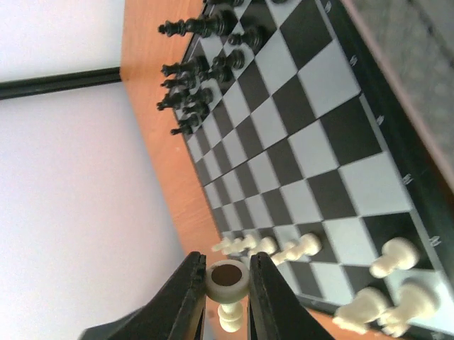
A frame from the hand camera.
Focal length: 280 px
Compare the board with the white pawn seen at 401,255: which one is closer to the camera?
=> white pawn
What would a ruler say the white pawn seen at 401,255 is, lengthwise? Measure in millimeters. Number only.
=> 24
